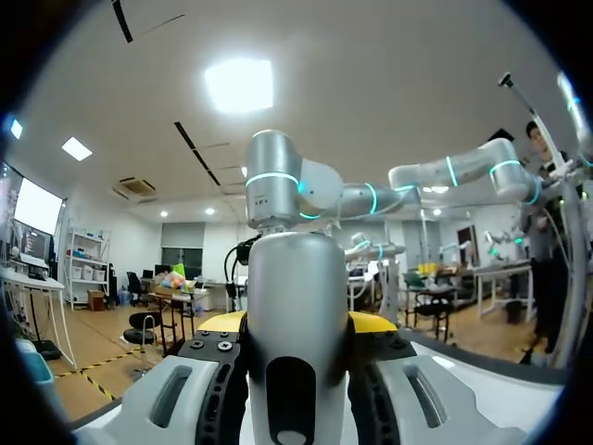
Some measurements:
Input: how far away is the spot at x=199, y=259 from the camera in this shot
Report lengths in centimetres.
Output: The spot at x=199, y=259 sits about 475.2 cm away.
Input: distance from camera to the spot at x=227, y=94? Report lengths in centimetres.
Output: 144.2 cm or so.
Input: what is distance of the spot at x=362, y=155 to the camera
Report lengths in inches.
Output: 106.4 in.
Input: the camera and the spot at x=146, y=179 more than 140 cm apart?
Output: Yep
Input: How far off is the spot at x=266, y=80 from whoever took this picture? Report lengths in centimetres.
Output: It's 136.9 cm away.
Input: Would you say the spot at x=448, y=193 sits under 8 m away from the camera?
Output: Yep
